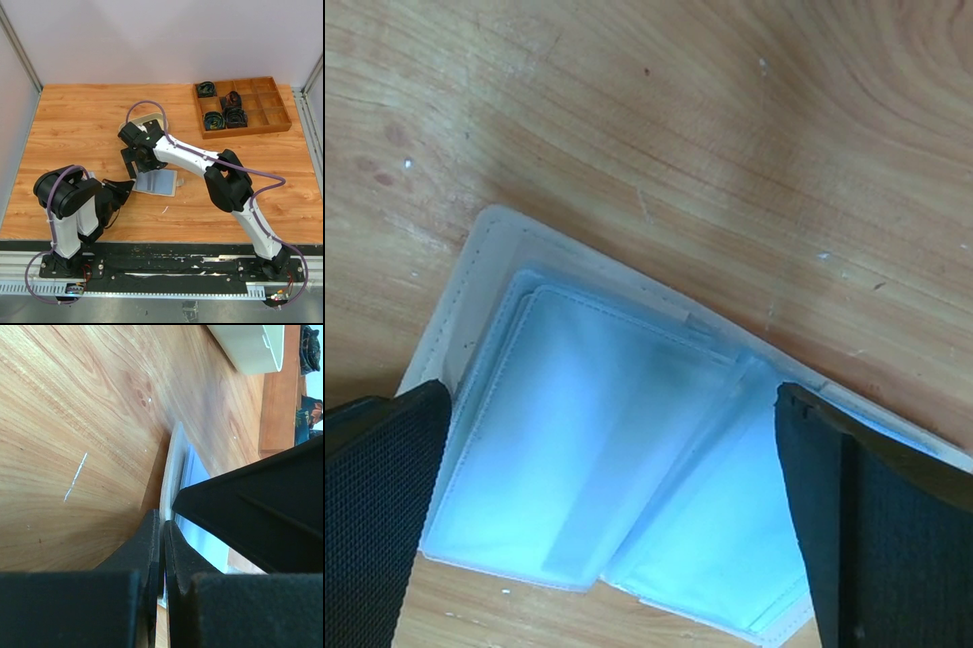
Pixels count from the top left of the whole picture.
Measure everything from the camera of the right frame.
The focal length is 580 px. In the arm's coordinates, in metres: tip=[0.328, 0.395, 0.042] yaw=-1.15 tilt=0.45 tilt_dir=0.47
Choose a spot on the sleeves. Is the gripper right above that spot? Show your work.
Sleeves: at (609, 459)
Where the gripper would land: (614, 377)
Offset right in the image ≈ -0.001 m
Offset up in the image ≈ -0.028 m
Image right, in the arm's axes = (cos(yaw), sin(yaw)) = (cos(-1.15), sin(-1.15)) = (0.408, -0.913)
Image up, in the arm's axes = (-sin(yaw), cos(yaw)) = (0.913, 0.408)
Move = offset right × image right + offset up × image up = -0.001 × (0.408, -0.913) + (-0.028) × (0.913, 0.408) = (-0.026, -0.011) m
Target = tip + move = (0.328, 0.395) + (-0.026, -0.011) = (0.302, 0.384) m
Distance to move = √((-0.026)² + (-0.011)²) = 0.028 m
Lined up (within 0.02 m)? 0.028 ≥ 0.02, so no
